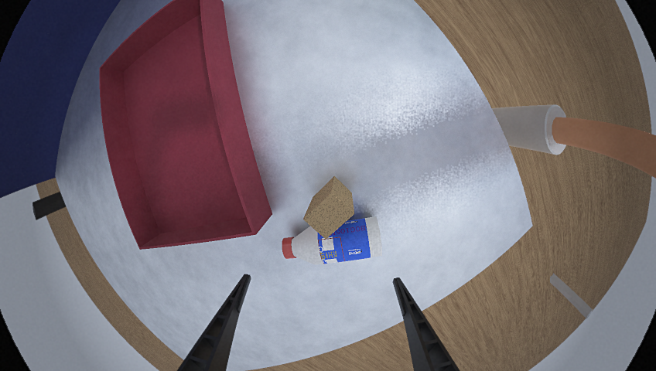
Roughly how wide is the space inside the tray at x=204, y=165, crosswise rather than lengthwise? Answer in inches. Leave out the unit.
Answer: 10.0
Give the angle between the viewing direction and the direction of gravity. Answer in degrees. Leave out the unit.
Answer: 15
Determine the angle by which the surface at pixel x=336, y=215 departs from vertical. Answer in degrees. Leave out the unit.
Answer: 90
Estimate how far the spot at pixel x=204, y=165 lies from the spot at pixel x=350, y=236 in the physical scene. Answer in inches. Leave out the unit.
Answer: 9.3
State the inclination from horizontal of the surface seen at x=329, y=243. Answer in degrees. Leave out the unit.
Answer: 28
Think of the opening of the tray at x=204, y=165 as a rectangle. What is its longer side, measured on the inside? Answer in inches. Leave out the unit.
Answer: 13.6
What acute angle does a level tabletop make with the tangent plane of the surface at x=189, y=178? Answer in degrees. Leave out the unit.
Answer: 0
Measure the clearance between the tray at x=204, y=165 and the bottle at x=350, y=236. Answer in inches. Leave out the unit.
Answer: 1.3
